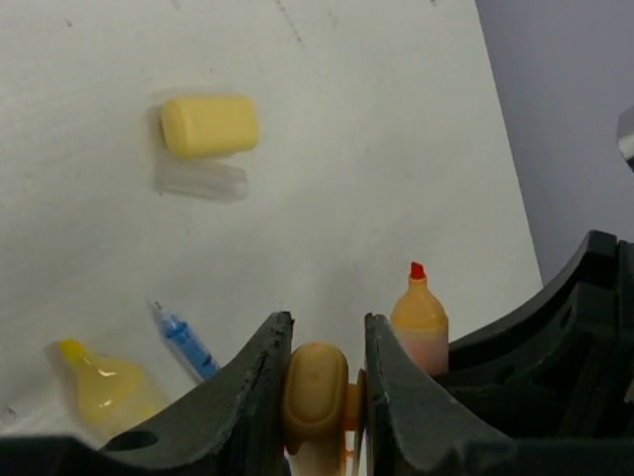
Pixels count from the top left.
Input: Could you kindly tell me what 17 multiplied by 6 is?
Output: It is 102.
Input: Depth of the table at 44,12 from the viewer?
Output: approximately 19.3cm
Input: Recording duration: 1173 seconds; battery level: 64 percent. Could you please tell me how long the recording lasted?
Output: 1173 seconds
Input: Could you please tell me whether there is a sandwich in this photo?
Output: No, there is no sandwich in view.
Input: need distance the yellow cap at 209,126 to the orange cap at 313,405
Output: approximately 14.0cm
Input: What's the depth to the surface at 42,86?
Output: approximately 19.0cm
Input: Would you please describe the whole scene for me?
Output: A black gripper reaches over a pale tabletop, with an orange-brown object between its fingers. Small items are spread around it, including a yellow rounded object, a clear tube, a slim blue item, and yellow and orange bottle-shaped objects. A plain grey area lies beyond the table's edge.
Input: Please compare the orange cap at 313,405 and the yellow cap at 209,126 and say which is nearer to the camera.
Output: the orange cap
